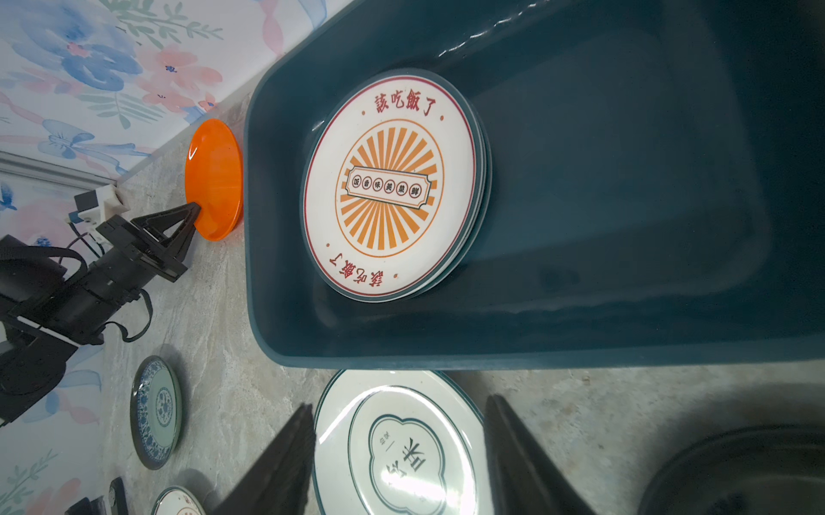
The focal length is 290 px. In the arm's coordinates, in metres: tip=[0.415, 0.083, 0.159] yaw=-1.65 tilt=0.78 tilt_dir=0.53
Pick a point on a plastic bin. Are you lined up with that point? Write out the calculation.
Plastic bin: at (646, 254)
Going straight down, the gripper lands at: (461, 376)
Offset right in the picture ≈ 0.097 m
Offset up in the picture ≈ 0.064 m
Picture right, in the arm's axes = (cos(yaw), sin(yaw)) = (cos(-1.65), sin(-1.65)) = (-0.079, -0.997)
Picture up, in the arm's axes = (-sin(yaw), cos(yaw)) = (0.997, -0.079)
Move = offset right × picture right + offset up × picture up = 0.097 × (-0.079, -0.997) + 0.064 × (0.997, -0.079) = (0.056, -0.102) m
Goal = tip + move = (0.415, 0.083) + (0.056, -0.102) = (0.471, -0.019) m
Distance to move = √(0.056² + (-0.102)²) = 0.116 m
Lined up (within 0.02 m)? 0.116 ≥ 0.02, so no
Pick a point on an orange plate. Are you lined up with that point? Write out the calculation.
Orange plate: at (216, 159)
Going straight down, the gripper lands at: (461, 376)
Offset right in the picture ≈ -0.366 m
Offset up in the picture ≈ 0.227 m
Picture right, in the arm's axes = (cos(yaw), sin(yaw)) = (cos(-1.65), sin(-1.65)) = (-0.079, -0.997)
Picture up, in the arm's axes = (-sin(yaw), cos(yaw)) = (0.997, -0.079)
Move = offset right × picture right + offset up × picture up = -0.366 × (-0.079, -0.997) + 0.227 × (0.997, -0.079) = (0.255, 0.347) m
Goal = tip + move = (0.415, 0.083) + (0.255, 0.347) = (0.670, 0.430) m
Distance to move = √(0.255² + 0.347²) = 0.431 m
Lined up (within 0.02 m)? 0.431 ≥ 0.02, so no
